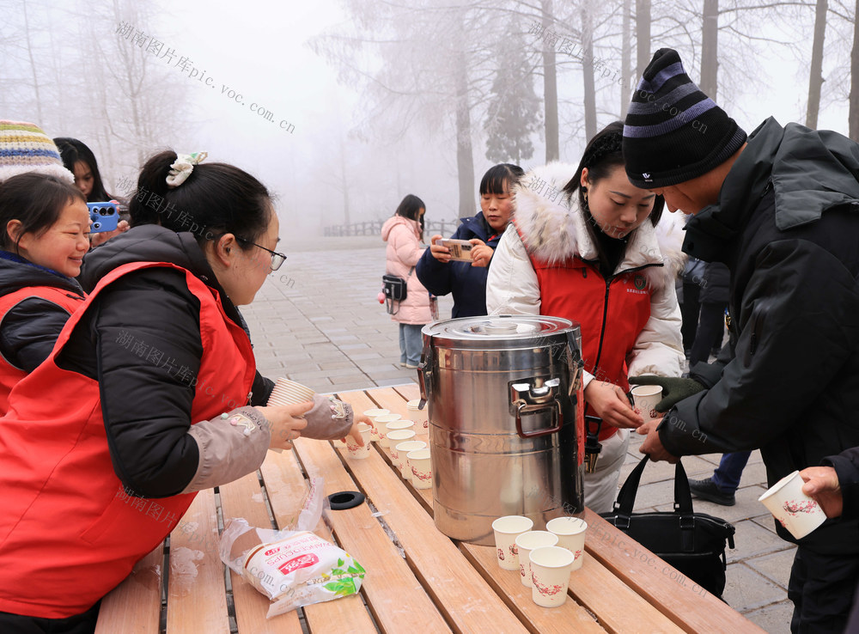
<question>The woman holding paper cup seen at [596, 283] and the dispenser lid seen at [502, 330]: which of them is farther from the lens?</question>
<answer>the woman holding paper cup</answer>
<question>The black handbag seen at [677, 532] and the white plastic package seen at [291, 560]: which of them is farther from the lens?</question>
<answer>the black handbag</answer>
<question>Pixel [809, 234] and pixel [555, 472]: which of them is farther from the lens?</question>
<answer>pixel [555, 472]</answer>
<question>How far does the camera sit from the stainless steel beverage dispenser seen at [502, 420]?</question>
<answer>1.39 m</answer>
<question>depth from camera for pixel [85, 330]</question>
<answer>1.30 m</answer>
<question>Give the depth of pixel [813, 412] relative to the camera.</question>
<answer>1.33 m</answer>
<question>Say how far the stainless steel beverage dispenser seen at [502, 420] is from the white plastic package seen at [291, 560].</question>
<answer>0.42 m</answer>
<question>What's the length of the vector from the woman holding paper cup seen at [596, 283] to the dispenser lid seen at [502, 330]?</question>
<answer>0.41 m</answer>
